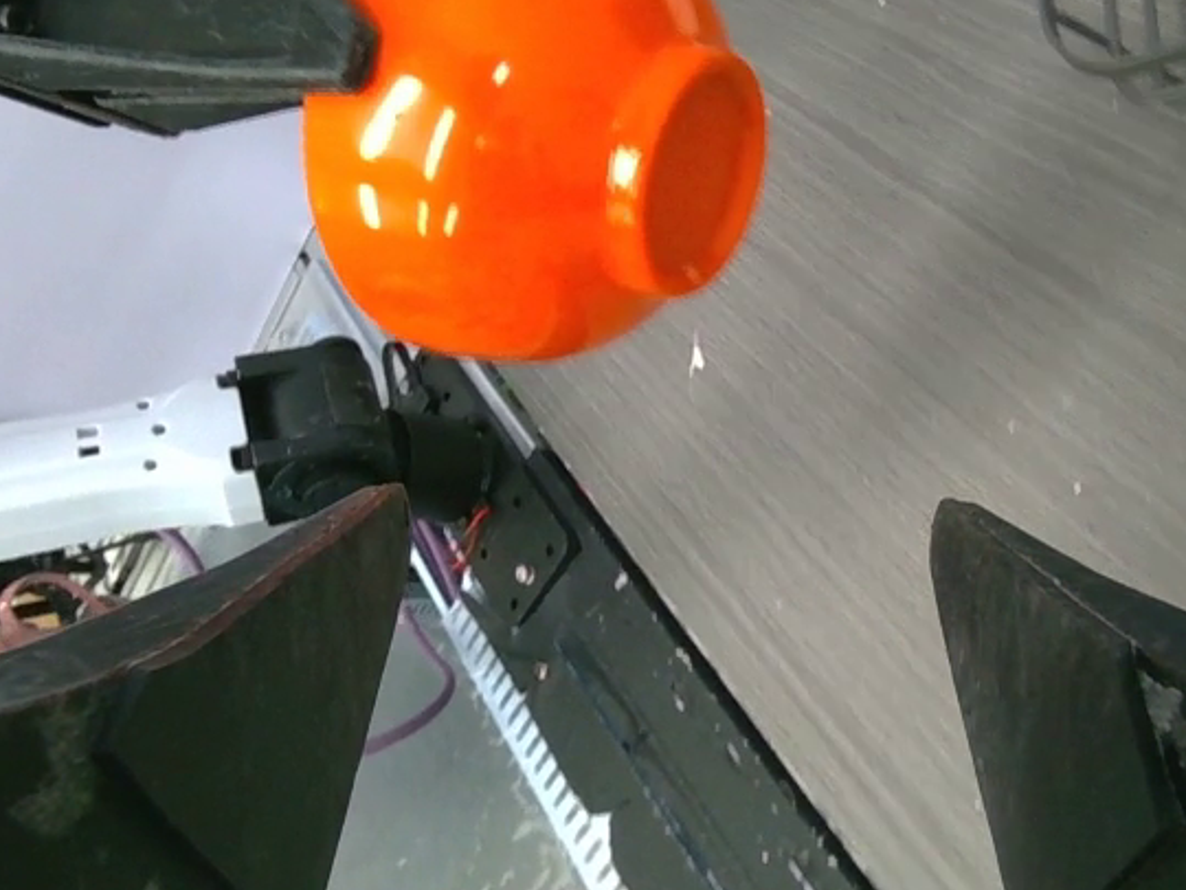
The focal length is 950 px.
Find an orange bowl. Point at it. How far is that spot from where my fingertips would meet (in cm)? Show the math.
Where the fingertips would meet: pixel (662, 515), depth ≈ 14.9 cm
Orange bowl: pixel (536, 161), depth ≈ 17.6 cm
Ahead = object depth - fingertip depth = 17.6 - 14.9 = 2.7 cm
Right of the fingertips ≈ -2.4 cm
Down from the fingertips ≈ -6.3 cm
Total distance = sqrt(ahead^2 + right^2 + down^2) = sqrt(2.7^2 + (-2.4)^2 + (-6.3)^2) = 7.3 cm
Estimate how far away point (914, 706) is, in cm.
37.7
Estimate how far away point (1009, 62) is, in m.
0.39
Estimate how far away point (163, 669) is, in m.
0.08
